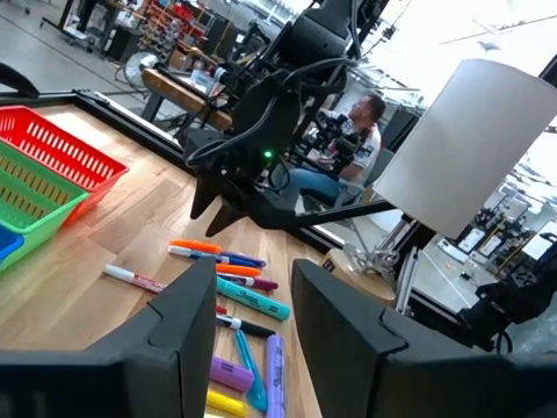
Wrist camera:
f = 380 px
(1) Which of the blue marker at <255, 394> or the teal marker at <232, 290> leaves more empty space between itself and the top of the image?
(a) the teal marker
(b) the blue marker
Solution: (b) the blue marker
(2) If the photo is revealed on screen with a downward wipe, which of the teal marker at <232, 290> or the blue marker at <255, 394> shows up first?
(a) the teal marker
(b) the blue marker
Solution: (a) the teal marker
